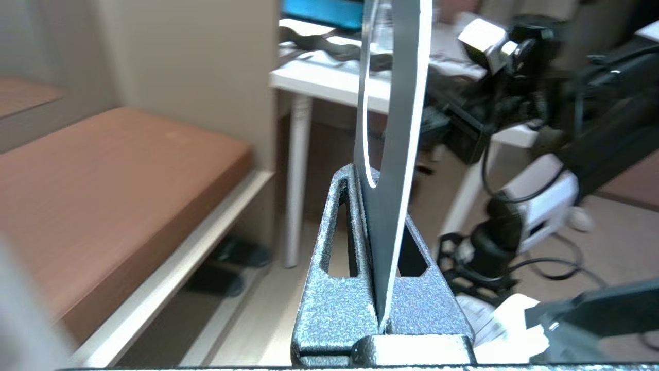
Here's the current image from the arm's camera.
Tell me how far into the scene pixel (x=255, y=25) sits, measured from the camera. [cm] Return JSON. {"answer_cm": 73}
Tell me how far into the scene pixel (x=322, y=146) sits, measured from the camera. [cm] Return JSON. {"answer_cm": 189}
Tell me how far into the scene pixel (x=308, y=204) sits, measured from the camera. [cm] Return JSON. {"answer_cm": 149}
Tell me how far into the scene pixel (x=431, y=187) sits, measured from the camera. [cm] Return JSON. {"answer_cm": 167}
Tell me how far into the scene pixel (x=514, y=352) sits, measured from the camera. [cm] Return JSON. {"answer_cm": 26}
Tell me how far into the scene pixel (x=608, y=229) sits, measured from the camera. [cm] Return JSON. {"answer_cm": 166}
